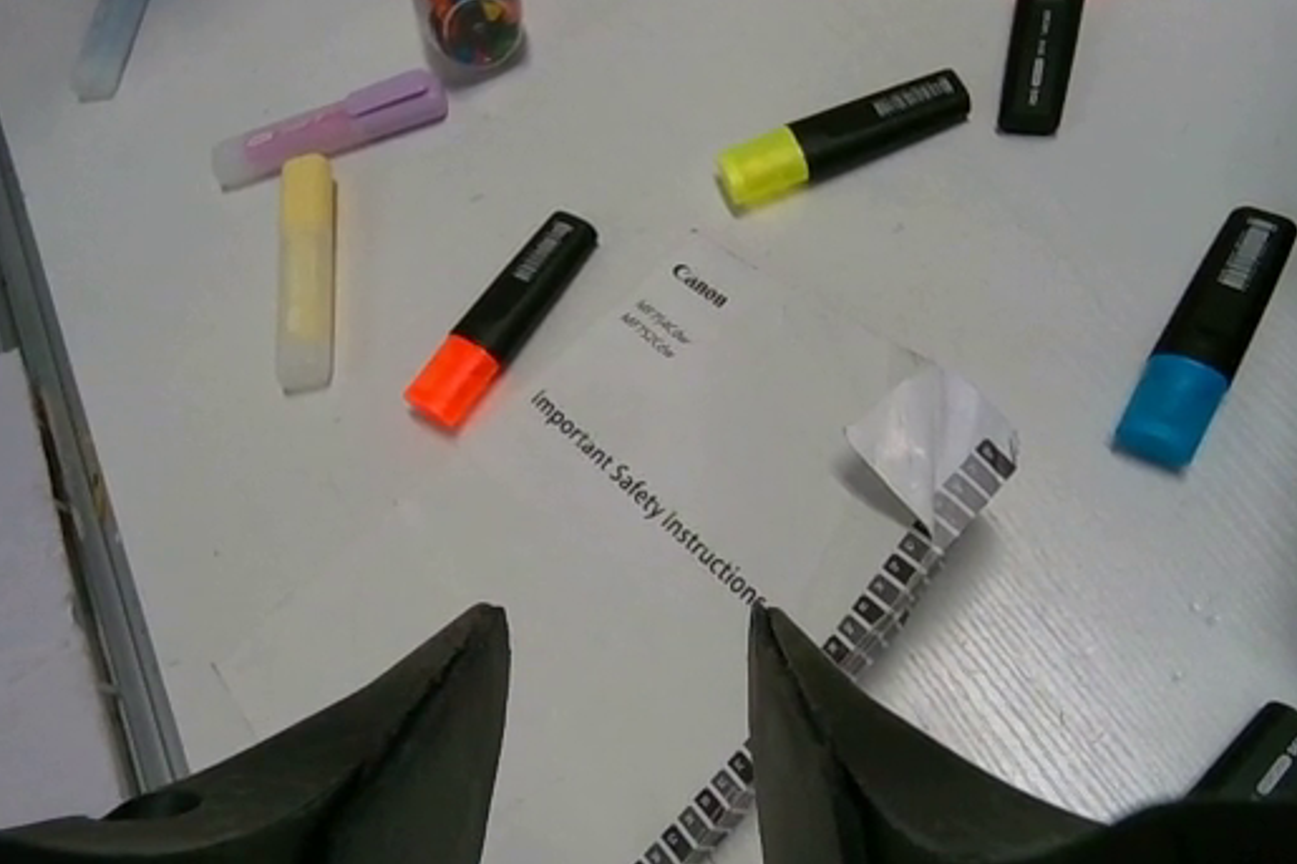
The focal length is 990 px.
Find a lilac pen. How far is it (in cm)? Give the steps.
Position in the image: (396, 104)
Opposite edges: (212, 165), (441, 90)
Size in pixels = √((441 - 212)² + (165 - 90)²) = 241 px
Real size ≈ 12.1 cm
Distance = focal length × real size / size in pixels = 990 × 12.1 / 241 = 49.7 cm
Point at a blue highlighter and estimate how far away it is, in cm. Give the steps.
Position in the image: (1207, 336)
Opposite edges: (1172, 319), (1242, 354)
Size in pixels = √((1242 - 1172)² + (354 - 319)²) = 78 px
Real size ≈ 2.6 cm
Distance = focal length × real size / size in pixels = 990 × 2.6 / 78 = 33.0 cm
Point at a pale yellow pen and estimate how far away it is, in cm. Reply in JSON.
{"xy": [305, 177], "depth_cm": 45.0}
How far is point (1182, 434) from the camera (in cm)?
32.7
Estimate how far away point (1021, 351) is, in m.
0.366
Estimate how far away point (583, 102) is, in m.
0.458
